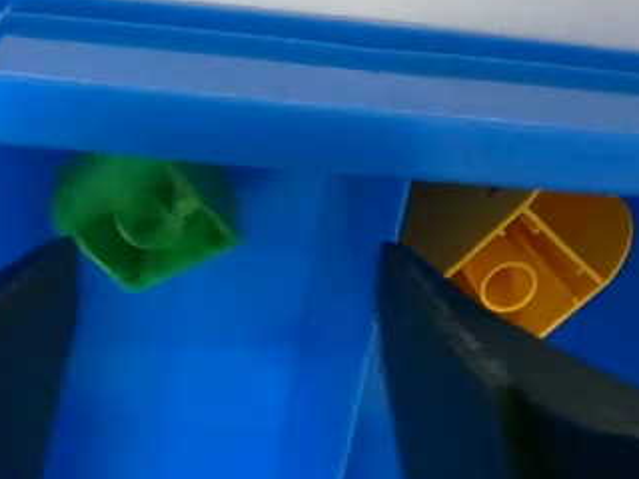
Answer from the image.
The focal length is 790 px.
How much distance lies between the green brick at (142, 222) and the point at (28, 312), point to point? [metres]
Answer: roughly 0.057 m
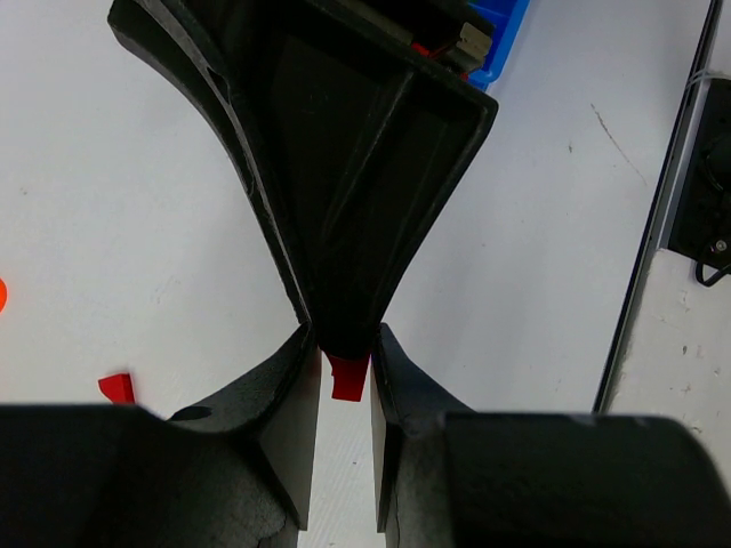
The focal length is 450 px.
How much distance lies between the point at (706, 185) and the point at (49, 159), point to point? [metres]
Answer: roughly 0.626 m
